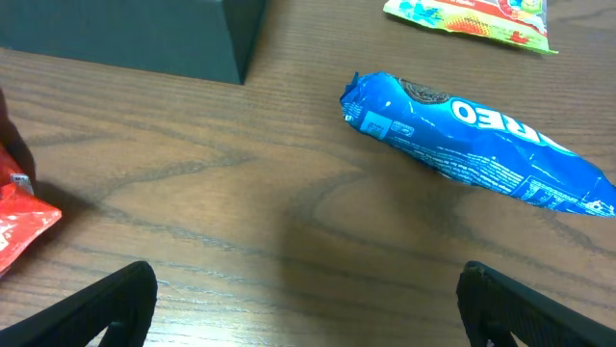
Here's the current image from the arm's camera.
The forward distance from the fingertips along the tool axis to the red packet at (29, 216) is 72 millimeters.
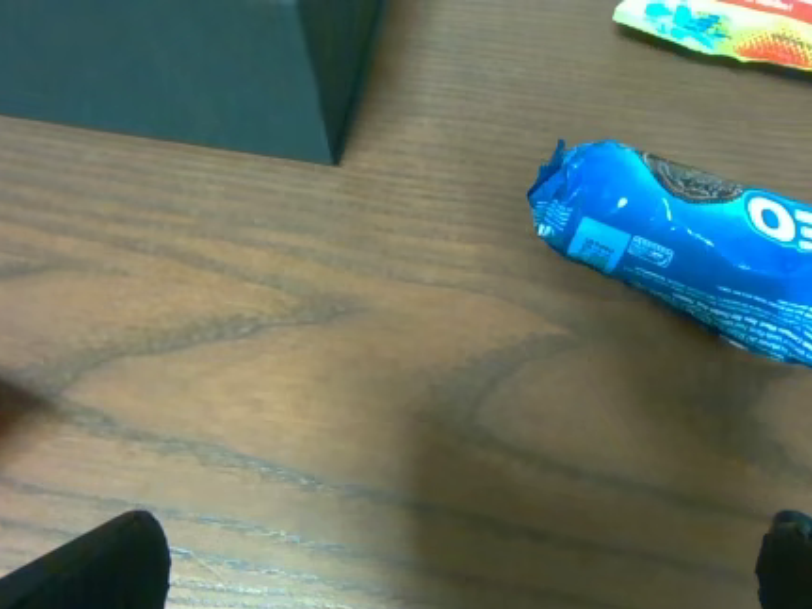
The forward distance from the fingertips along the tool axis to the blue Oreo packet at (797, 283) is 110 millimeters.
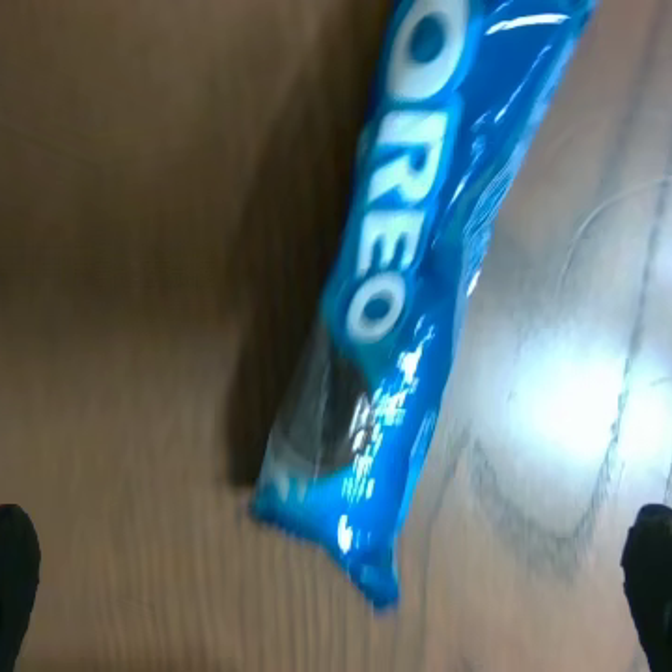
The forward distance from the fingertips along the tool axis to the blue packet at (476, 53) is 77 millimeters.
